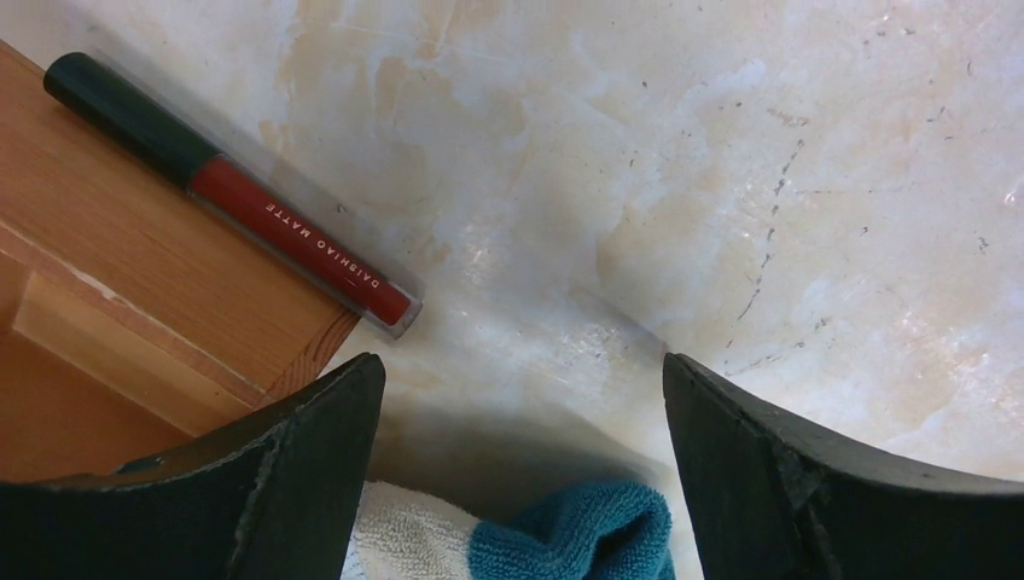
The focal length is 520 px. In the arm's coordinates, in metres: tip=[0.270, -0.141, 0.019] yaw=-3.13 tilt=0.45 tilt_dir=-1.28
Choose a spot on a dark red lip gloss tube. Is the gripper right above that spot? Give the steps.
Dark red lip gloss tube: pixel (83, 83)
Going straight down, the gripper lands at: (524, 343)
Gap right in the picture ~ -0.104 m
Gap up in the picture ~ 0.073 m
Picture right, in the arm's axes = (cos(yaw), sin(yaw)) = (cos(-3.13), sin(-3.13)) = (-1.000, -0.012)
Picture up, in the arm's axes = (-sin(yaw), cos(yaw)) = (0.012, -1.000)
Move = gap right * picture right + gap up * picture up = -0.104 * (-1.000, -0.012) + 0.073 * (0.012, -1.000) = (0.105, -0.072) m
New position = tip + move = (0.270, -0.141) + (0.105, -0.072) = (0.375, -0.213) m
Distance to move = sqrt(0.105**2 + (-0.072)**2) = 0.127 m
Lined up (within 0.02 m)? 0.127 >= 0.02, so no
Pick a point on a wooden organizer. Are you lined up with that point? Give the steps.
Wooden organizer: pixel (164, 329)
Going straight down, the gripper lands at: (524, 343)
Gap right in the picture ~ -0.069 m
Gap up in the picture ~ 0.029 m
Picture right, in the arm's axes = (cos(yaw), sin(yaw)) = (cos(-3.13), sin(-3.13)) = (-1.000, -0.012)
Picture up, in the arm's axes = (-sin(yaw), cos(yaw)) = (0.012, -1.000)
Move = gap right * picture right + gap up * picture up = -0.069 * (-1.000, -0.012) + 0.029 * (0.012, -1.000) = (0.069, -0.028) m
New position = tip + move = (0.270, -0.141) + (0.069, -0.028) = (0.339, -0.169) m
Distance to move = sqrt(0.069**2 + (-0.028)**2) = 0.074 m
Lined up (within 0.02 m)? 0.074 >= 0.02, so no
